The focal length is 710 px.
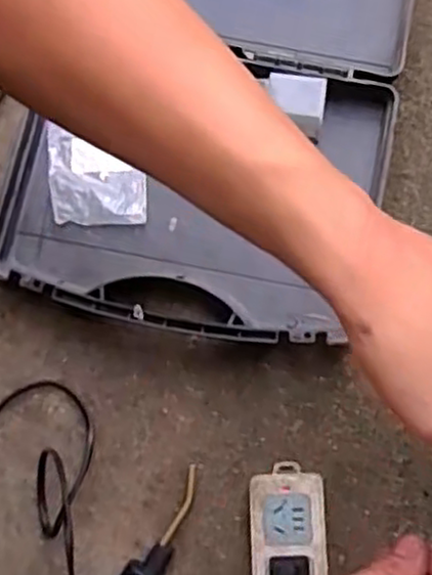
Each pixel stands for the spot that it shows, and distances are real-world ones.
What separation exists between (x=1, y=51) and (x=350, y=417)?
39.3 centimetres

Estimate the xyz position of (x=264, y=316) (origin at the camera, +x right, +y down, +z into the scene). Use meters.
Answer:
(0.039, 0.023, 0.576)

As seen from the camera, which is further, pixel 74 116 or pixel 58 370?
pixel 58 370

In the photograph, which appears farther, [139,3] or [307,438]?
[307,438]

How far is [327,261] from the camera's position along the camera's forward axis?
26.7 centimetres

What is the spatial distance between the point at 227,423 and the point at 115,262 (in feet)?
0.520

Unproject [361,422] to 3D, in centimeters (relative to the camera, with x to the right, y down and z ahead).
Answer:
(11.5, 10.6, 56.2)

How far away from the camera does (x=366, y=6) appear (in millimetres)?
605

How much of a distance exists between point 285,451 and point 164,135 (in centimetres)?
35.4

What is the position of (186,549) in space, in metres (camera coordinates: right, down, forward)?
(-0.022, 0.200, 0.558)

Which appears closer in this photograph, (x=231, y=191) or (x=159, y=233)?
(x=231, y=191)

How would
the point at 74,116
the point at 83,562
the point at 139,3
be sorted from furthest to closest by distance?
the point at 83,562 > the point at 74,116 > the point at 139,3

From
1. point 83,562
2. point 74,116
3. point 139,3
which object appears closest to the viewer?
point 139,3

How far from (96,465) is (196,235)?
19.7 centimetres

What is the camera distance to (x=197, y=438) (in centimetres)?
56.8

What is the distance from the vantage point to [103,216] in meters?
0.590

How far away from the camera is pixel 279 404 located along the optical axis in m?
0.567

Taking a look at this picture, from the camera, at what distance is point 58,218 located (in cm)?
59.5

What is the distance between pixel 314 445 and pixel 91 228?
0.250 meters

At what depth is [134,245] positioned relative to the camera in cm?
58.9

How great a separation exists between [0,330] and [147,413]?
13.7 cm

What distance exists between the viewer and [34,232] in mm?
599

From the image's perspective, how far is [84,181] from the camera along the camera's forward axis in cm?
60.0
